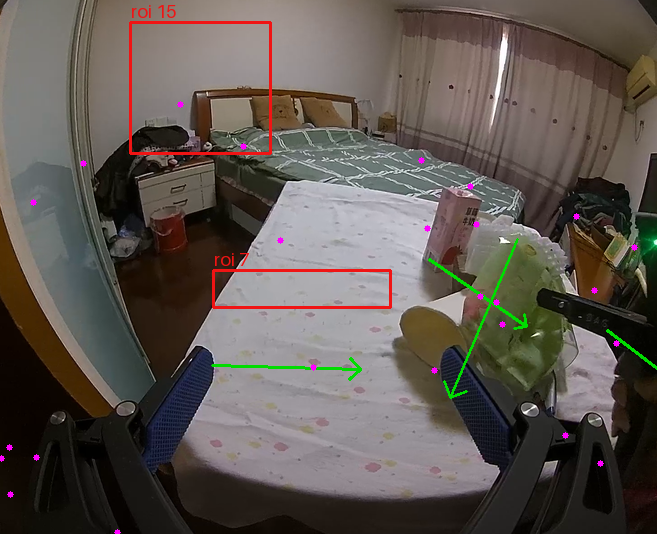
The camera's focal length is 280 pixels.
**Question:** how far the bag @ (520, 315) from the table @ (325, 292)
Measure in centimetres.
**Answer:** 22.9 cm

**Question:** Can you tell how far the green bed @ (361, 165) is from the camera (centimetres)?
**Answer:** 171.7 cm

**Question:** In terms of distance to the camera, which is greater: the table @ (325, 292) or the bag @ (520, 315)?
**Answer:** the table

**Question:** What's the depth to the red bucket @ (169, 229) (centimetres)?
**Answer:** 157.7 cm

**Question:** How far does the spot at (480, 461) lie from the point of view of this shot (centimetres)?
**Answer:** 17.5 cm

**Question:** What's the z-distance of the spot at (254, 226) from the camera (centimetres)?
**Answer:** 180.4 cm

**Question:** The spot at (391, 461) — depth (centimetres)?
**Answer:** 18.0 cm

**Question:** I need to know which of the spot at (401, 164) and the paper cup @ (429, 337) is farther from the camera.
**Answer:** the spot at (401, 164)

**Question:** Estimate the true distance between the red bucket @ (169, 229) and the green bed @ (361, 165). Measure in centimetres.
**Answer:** 131.2 cm

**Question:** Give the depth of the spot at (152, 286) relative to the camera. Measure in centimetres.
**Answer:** 139.2 cm

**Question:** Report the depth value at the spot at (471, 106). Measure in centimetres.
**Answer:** 260.3 cm

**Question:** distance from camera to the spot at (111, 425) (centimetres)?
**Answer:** 5.1 cm

